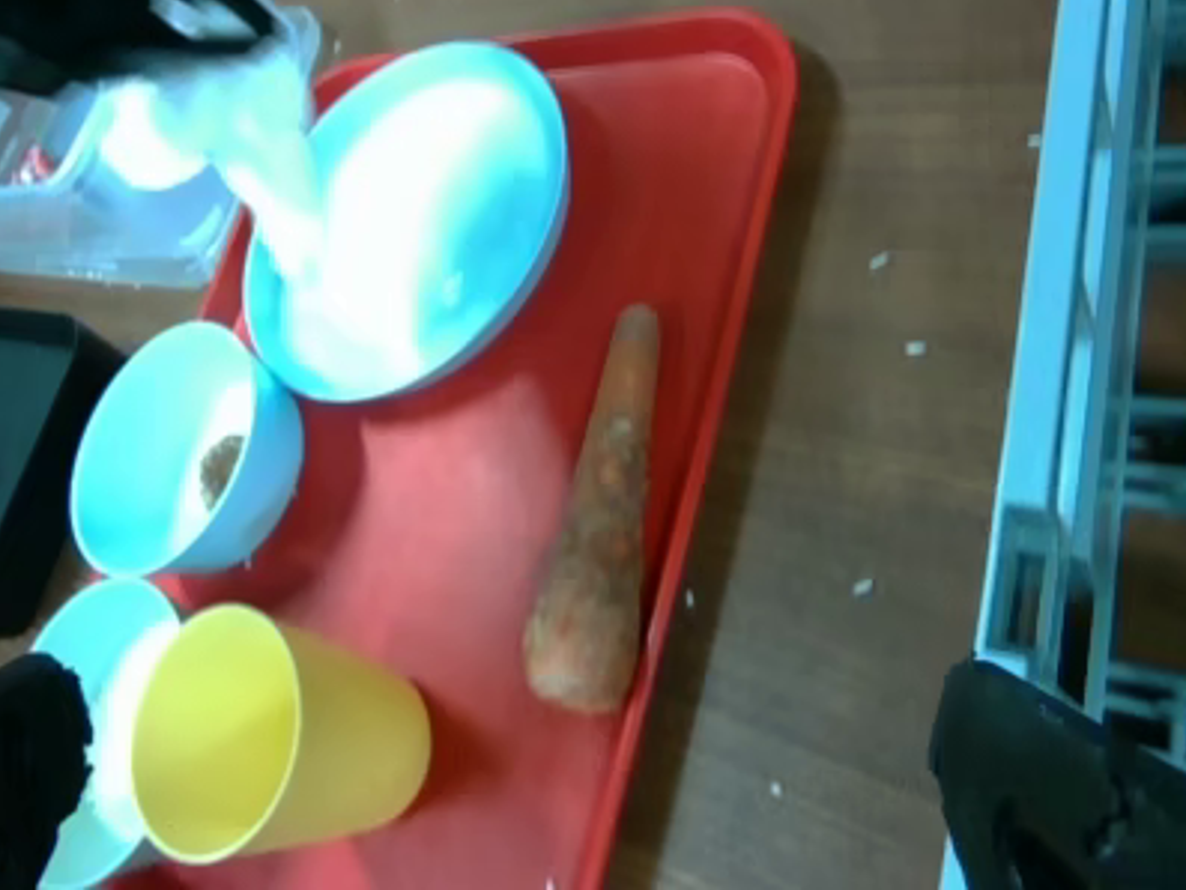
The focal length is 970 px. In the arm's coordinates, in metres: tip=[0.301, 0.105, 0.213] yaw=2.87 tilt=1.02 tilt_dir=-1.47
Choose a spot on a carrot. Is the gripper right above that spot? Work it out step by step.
Carrot: at (584, 622)
Spot straight below the gripper: (918, 806)
Offset right in the image ≈ -0.084 m
Offset up in the image ≈ 0.053 m
Image right, in the arm's axes = (cos(yaw), sin(yaw)) = (cos(2.87), sin(2.87)) = (-0.963, 0.268)
Image up, in the arm's axes = (-sin(yaw), cos(yaw)) = (-0.268, -0.963)
Move = offset right × image right + offset up × image up = -0.084 × (-0.963, 0.268) + 0.053 × (-0.268, -0.963) = (0.067, -0.074) m
New position = tip + move = (0.301, 0.105) + (0.067, -0.074) = (0.368, 0.031) m
Length of the move = √(0.067² + (-0.074)²) = 0.100 m
Lined up (within 0.02 m)? 0.100 ≥ 0.02, so no
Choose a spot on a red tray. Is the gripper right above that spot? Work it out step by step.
Red tray: at (398, 562)
Spot straight below the gripper: (918, 806)
Offset right in the image ≈ -0.184 m
Offset up in the image ≈ 0.094 m
Image right, in the arm's axes = (cos(yaw), sin(yaw)) = (cos(2.87), sin(2.87)) = (-0.963, 0.268)
Image up, in the arm's axes = (-sin(yaw), cos(yaw)) = (-0.268, -0.963)
Move = offset right × image right + offset up × image up = -0.184 × (-0.963, 0.268) + 0.094 × (-0.268, -0.963) = (0.152, -0.140) m
New position = tip + move = (0.301, 0.105) + (0.152, -0.140) = (0.453, -0.035) m
Length of the move = √(0.152² + (-0.140)²) = 0.207 m
Lined up (within 0.02 m)? 0.207 ≥ 0.02, so no
